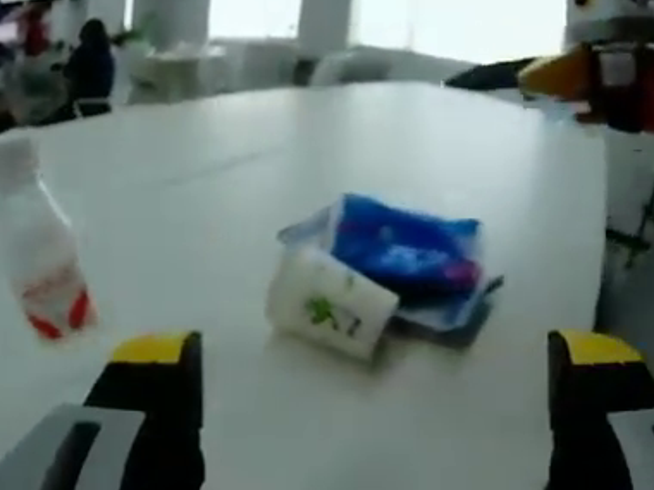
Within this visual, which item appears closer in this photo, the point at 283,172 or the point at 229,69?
the point at 283,172

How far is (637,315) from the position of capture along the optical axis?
24.8 centimetres

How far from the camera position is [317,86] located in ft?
4.87

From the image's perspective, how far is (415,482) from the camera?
181 mm

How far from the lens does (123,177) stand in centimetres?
52.1

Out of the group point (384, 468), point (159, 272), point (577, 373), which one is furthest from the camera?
point (159, 272)

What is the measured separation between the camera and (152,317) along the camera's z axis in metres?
0.29

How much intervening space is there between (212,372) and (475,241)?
25.2 cm

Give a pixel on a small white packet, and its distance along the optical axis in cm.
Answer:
[327,303], 24.8 cm

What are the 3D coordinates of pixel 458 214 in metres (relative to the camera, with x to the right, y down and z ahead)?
(0.185, -0.041, 0.491)

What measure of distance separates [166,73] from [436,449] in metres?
3.58

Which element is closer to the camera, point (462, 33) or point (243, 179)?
point (243, 179)

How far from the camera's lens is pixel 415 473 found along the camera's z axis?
0.19 metres

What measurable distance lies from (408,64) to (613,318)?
2.68 m

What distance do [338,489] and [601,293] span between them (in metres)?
0.35

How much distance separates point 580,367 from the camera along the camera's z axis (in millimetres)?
86

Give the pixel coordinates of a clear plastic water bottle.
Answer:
(35,258)

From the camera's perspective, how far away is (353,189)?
543 mm

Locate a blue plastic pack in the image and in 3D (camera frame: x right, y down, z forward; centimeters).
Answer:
(401, 251), at (6.5, 0.7, 31.4)

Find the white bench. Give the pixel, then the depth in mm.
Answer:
(238,141), 714 mm

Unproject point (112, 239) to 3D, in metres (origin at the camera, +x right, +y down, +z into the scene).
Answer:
(-0.251, 0.004, 0.376)
